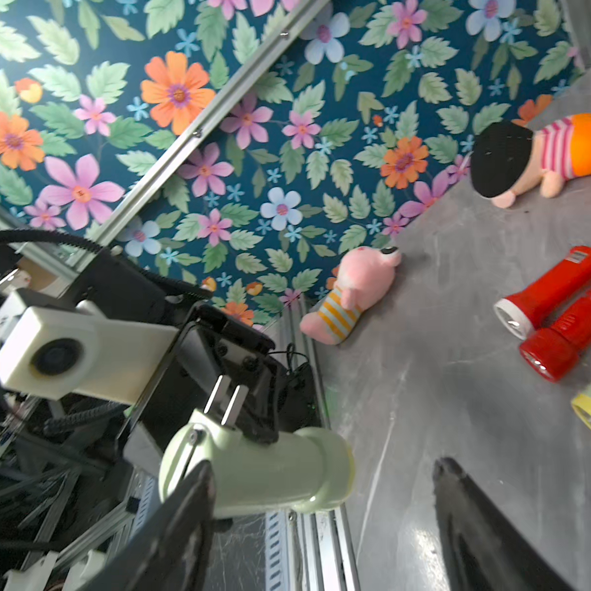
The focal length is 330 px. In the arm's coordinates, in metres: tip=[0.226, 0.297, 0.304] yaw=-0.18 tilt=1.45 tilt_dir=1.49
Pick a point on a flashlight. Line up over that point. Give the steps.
Flashlight: pixel (267, 473)
Where the gripper would land: below the picture
Error right in the picture ≈ -0.059 m
Error up in the picture ≈ 0.034 m
Picture right, in the arm's axes = (cos(yaw), sin(yaw)) = (cos(-0.18), sin(-0.18)) = (0.984, -0.179)
Picture up, in the arm's axes = (-sin(yaw), cos(yaw)) = (0.179, 0.984)
Move = error right × picture right + error up × picture up = -0.059 × (0.984, -0.179) + 0.034 × (0.179, 0.984) = (-0.052, 0.044) m
Target = tip + move = (0.226, 0.297) + (-0.052, 0.044) = (0.174, 0.341) m
Length of the move = √((-0.052)² + 0.044²) = 0.068 m
Already lined up (within 0.02 m)? 0.068 ≥ 0.02, so no
